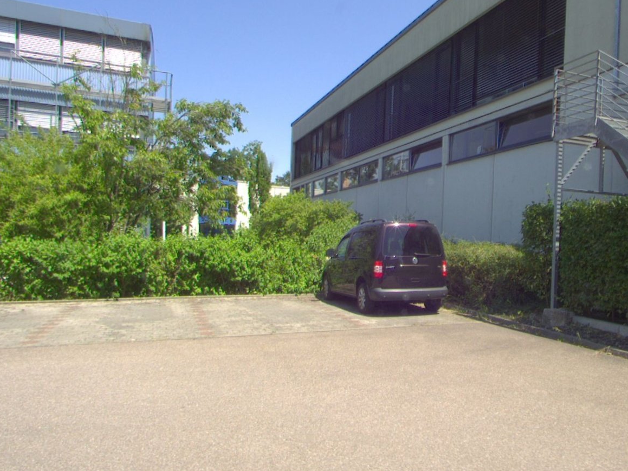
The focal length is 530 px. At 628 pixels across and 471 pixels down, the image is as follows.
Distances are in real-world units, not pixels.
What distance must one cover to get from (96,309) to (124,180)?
153 inches

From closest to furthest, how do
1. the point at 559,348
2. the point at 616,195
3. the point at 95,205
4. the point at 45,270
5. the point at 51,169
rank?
the point at 559,348
the point at 616,195
the point at 45,270
the point at 51,169
the point at 95,205

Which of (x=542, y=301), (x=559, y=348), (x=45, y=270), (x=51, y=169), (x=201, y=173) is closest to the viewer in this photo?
(x=559, y=348)

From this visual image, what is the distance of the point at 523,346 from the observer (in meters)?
7.61

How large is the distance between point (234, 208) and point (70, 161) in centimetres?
459

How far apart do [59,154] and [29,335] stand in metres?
6.03

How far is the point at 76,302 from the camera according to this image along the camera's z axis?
1253cm

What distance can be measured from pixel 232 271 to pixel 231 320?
12.3 feet

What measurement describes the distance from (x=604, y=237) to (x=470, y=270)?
341 cm

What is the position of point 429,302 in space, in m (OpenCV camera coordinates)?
(2.49, 1.39, 11.13)

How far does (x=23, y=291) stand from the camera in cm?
1297

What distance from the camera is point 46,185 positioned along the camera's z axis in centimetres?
1319

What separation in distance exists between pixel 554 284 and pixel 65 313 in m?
9.83

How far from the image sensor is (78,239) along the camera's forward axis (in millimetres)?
14349

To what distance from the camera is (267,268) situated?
14.1 m

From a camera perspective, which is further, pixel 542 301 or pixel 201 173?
pixel 201 173

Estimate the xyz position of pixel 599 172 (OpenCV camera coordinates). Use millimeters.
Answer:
(6106, -1307, 10717)

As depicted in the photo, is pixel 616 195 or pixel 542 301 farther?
pixel 542 301

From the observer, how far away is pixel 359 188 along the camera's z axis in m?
25.5

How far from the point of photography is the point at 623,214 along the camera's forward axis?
286 inches

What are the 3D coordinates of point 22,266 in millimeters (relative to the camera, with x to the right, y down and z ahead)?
(-6214, 667, 12500)

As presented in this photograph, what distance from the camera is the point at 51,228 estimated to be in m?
13.2

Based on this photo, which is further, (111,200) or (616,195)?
(111,200)
